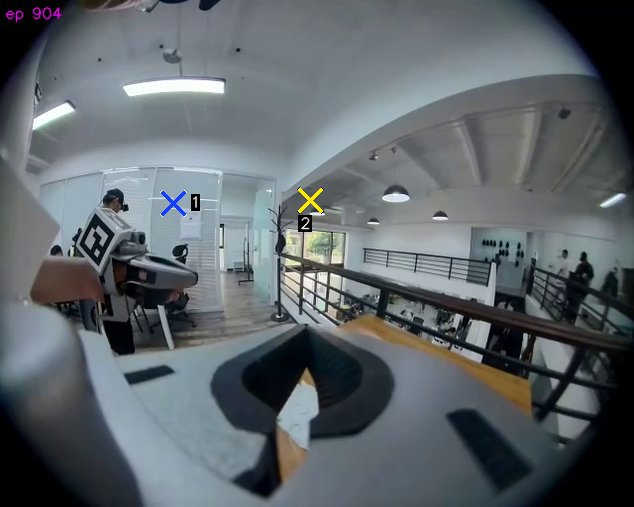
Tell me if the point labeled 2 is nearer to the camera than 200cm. Nope
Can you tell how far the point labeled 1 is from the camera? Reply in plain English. The depth is 176cm.
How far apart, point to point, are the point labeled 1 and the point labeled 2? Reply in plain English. The distance is about 468cm.
